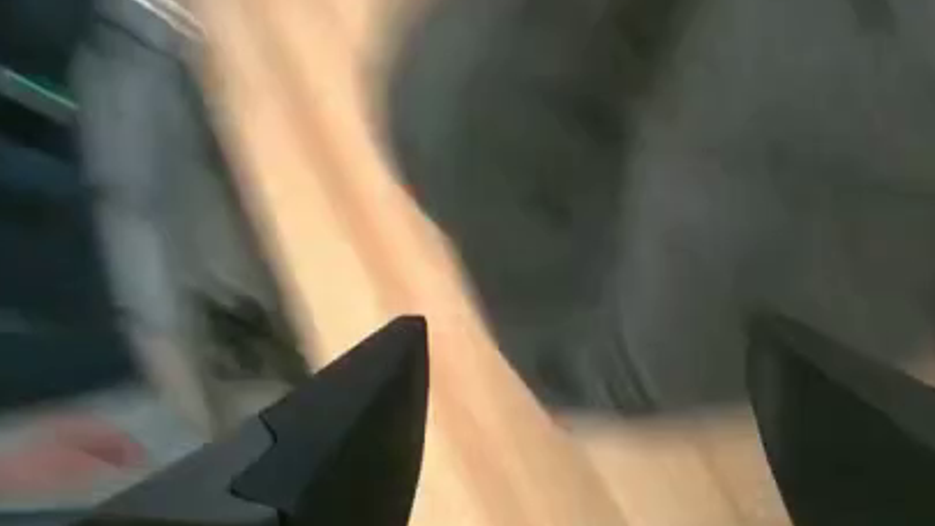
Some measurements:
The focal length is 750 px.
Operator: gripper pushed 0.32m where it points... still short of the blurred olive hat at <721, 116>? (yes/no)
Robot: No
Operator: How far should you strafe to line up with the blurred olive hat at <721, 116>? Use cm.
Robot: Right 4.8cm
